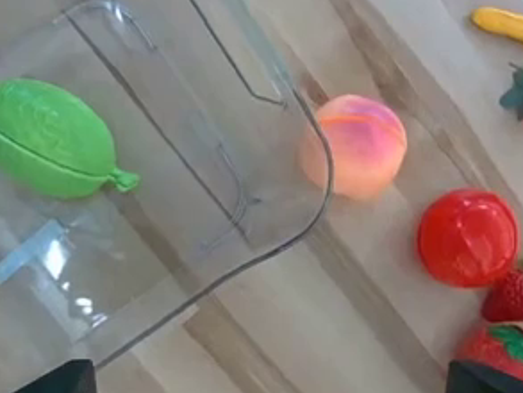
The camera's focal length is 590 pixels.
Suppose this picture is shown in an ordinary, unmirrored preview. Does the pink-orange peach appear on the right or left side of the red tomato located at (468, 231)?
left

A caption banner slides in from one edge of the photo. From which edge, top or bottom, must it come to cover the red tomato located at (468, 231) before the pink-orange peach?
bottom

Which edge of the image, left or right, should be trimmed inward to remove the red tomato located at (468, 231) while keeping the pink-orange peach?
right

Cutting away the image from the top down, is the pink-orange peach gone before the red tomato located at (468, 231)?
yes

